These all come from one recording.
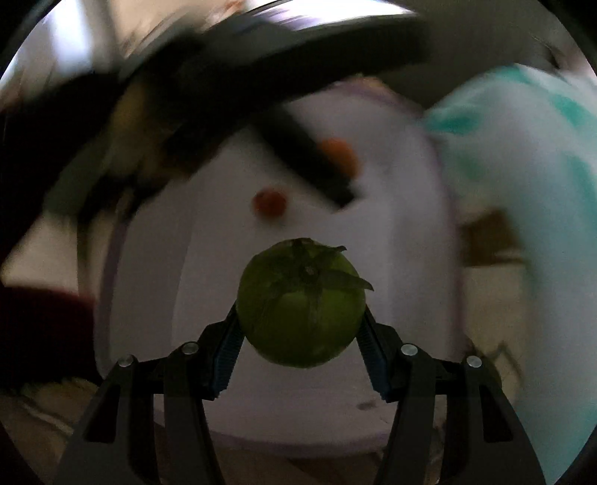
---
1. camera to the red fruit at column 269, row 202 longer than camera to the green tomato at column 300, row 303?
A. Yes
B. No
A. Yes
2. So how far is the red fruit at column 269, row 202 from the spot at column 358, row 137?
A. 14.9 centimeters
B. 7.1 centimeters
A. 14.9 centimeters
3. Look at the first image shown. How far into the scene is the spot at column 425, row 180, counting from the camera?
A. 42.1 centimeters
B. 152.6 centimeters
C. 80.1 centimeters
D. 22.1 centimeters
D. 22.1 centimeters
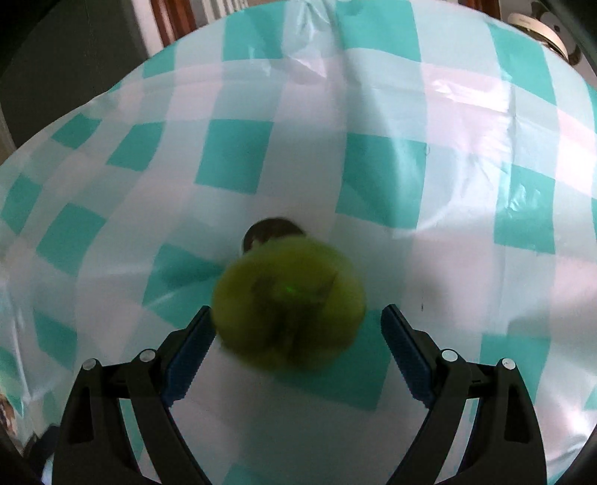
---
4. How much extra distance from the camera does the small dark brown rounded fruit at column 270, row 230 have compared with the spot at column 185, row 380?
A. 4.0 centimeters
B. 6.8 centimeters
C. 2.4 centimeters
B. 6.8 centimeters
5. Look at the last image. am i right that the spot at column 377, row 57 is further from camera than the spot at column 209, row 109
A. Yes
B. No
B. No
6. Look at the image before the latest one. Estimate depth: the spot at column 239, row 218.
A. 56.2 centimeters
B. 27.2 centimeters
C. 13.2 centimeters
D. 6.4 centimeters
B. 27.2 centimeters
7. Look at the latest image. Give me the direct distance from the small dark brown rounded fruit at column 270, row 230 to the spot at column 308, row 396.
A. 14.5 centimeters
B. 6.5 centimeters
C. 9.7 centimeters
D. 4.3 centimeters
C. 9.7 centimeters
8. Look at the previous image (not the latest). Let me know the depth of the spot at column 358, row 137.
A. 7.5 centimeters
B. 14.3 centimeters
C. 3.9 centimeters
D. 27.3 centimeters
D. 27.3 centimeters
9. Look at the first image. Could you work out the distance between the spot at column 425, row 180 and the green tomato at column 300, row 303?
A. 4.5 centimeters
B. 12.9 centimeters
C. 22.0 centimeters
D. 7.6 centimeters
C. 22.0 centimeters
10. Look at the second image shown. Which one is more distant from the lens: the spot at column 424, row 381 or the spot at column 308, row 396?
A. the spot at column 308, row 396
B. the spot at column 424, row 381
A. the spot at column 308, row 396
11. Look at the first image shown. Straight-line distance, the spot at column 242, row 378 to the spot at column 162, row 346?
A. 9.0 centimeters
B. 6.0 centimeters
A. 9.0 centimeters
